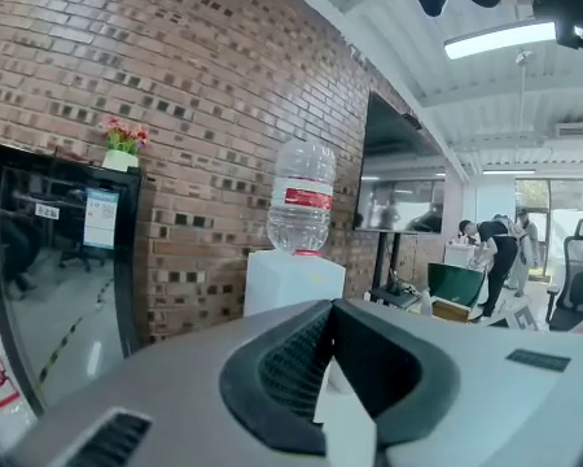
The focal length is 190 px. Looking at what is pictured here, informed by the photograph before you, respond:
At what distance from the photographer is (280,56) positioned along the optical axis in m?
0.864

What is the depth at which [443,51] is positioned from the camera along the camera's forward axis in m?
1.146

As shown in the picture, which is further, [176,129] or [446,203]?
[446,203]

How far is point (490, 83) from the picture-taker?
1.217 metres

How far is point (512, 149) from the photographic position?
215.5 cm

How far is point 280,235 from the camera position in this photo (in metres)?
0.754

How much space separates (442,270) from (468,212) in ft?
12.676

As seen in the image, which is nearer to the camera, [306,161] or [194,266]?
[306,161]

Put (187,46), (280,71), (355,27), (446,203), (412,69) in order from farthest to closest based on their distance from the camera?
(446,203) > (412,69) > (355,27) > (280,71) > (187,46)

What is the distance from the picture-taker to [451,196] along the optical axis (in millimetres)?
3221

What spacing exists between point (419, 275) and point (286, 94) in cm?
280.5

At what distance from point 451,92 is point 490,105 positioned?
0.787m

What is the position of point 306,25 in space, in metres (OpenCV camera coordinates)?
(0.020, -1.379, 0.881)

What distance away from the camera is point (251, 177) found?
37.40 inches

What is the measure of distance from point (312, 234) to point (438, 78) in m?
2.804

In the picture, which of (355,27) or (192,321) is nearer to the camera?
(192,321)

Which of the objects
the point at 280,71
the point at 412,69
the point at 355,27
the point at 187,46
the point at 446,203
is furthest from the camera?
the point at 446,203

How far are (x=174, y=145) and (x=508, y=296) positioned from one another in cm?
532.5

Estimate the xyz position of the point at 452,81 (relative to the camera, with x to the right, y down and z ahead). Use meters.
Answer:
(2.057, -1.965, 1.517)

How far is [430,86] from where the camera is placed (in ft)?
5.844

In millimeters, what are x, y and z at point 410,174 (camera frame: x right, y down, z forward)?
(758, -366, 1069)

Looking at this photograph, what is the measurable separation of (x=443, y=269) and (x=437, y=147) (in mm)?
2053

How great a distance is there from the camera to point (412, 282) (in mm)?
2334
